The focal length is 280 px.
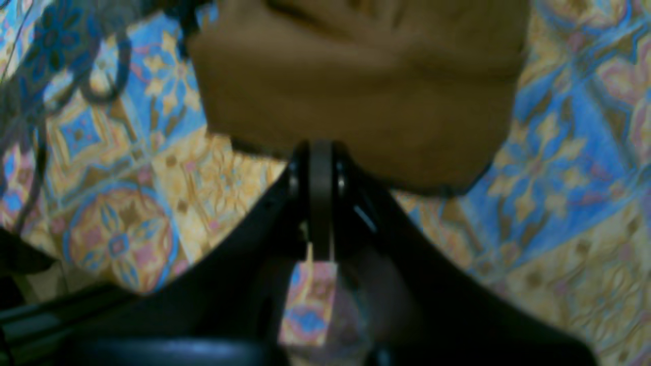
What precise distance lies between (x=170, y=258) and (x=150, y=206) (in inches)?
1.59

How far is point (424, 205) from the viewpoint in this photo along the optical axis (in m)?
0.178

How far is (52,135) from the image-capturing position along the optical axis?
0.701 feet

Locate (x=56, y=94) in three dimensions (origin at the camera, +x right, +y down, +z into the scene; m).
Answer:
(-0.212, -0.069, 0.216)

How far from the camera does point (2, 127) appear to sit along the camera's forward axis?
22.0 cm

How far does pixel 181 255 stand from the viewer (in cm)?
19.2

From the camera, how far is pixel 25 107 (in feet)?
0.717

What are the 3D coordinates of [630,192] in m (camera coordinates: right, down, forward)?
(0.184, 0.006, 0.165)

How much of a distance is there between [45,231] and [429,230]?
0.914ft

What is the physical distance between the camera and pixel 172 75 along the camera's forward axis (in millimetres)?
207

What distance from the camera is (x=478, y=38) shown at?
175 mm

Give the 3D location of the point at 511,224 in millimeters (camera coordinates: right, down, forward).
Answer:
(115, 26, 172)

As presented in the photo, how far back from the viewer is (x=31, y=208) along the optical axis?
0.690ft

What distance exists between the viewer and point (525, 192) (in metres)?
0.172

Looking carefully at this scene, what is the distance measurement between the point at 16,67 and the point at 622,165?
0.445 metres

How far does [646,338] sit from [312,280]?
200mm

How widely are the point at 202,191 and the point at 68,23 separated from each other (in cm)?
18.1

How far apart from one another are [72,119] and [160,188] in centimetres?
9.4
